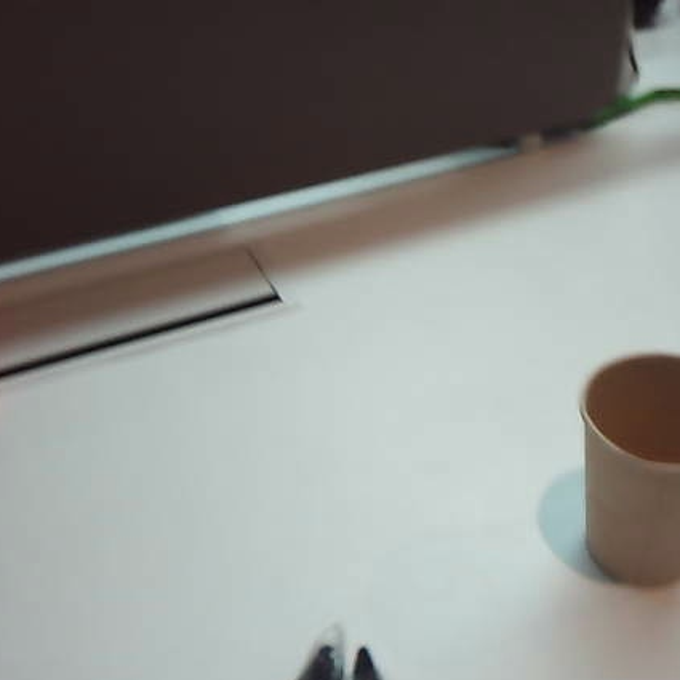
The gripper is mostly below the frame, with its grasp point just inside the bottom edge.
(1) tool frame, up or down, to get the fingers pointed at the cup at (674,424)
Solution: down
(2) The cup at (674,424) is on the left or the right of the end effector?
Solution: right
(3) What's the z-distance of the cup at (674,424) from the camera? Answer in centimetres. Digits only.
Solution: 35.0
